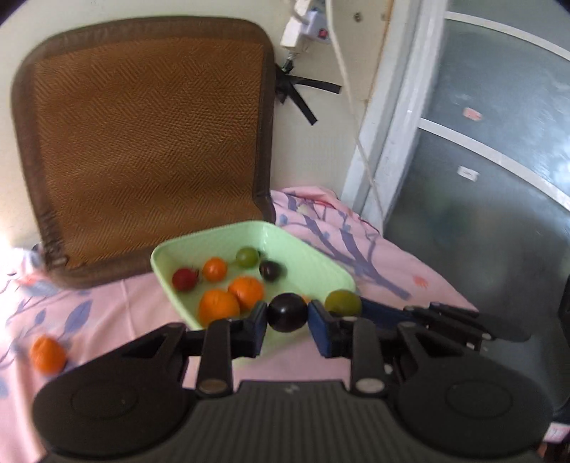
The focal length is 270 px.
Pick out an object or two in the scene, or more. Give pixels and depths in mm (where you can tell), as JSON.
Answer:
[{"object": "pink deer-print cloth", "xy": [392, 271], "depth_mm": 402}, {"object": "dark purple round fruit", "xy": [288, 317], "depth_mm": 138}, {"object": "brown woven cushion", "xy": [150, 142], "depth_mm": 294}, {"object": "light green tray", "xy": [317, 264], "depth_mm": 307}, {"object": "orange fruit", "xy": [47, 354]}]

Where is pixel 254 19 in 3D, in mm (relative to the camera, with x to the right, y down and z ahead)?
(-54, -334, 283)

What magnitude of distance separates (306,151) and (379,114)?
0.641 feet

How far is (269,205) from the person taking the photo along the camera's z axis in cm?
46.4

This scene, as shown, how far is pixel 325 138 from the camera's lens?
0.52 metres

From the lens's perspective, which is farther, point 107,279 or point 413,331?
point 107,279

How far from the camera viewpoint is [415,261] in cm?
44.4

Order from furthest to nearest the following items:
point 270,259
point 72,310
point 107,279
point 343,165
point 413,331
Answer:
point 343,165 > point 270,259 > point 107,279 > point 72,310 > point 413,331

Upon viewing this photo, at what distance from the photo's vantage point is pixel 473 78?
347 millimetres

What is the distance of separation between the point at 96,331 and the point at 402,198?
0.60 meters

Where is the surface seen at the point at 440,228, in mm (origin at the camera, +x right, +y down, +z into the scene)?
(316, -35, 502)

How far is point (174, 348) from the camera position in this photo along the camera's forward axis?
75mm

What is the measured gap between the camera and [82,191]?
0.26 metres

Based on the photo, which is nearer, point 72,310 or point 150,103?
point 72,310

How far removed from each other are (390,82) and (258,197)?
0.39m

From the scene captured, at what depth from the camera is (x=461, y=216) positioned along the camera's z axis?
454 mm

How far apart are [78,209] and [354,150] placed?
569mm

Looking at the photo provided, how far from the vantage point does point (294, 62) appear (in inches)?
14.56
